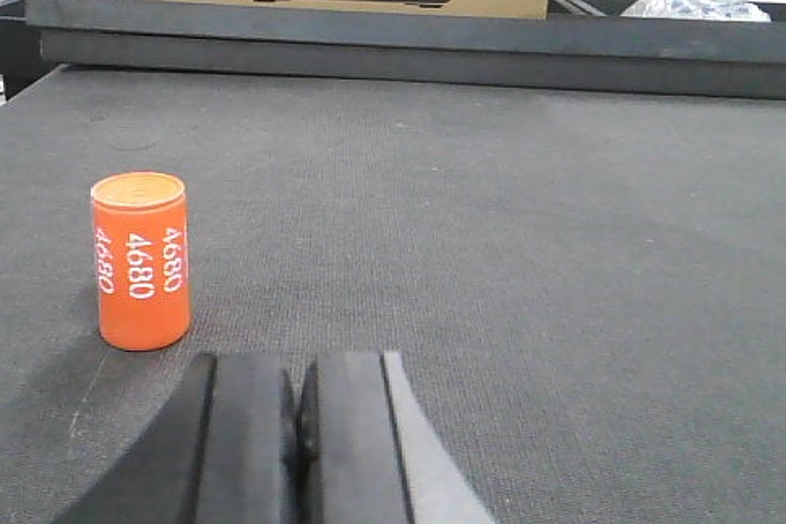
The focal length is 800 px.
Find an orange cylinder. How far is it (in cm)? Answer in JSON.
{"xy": [141, 263], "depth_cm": 38.6}
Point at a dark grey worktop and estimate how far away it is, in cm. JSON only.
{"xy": [561, 245], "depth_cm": 53.8}
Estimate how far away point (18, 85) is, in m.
1.40
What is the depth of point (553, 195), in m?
0.62
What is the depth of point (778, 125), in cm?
81.7
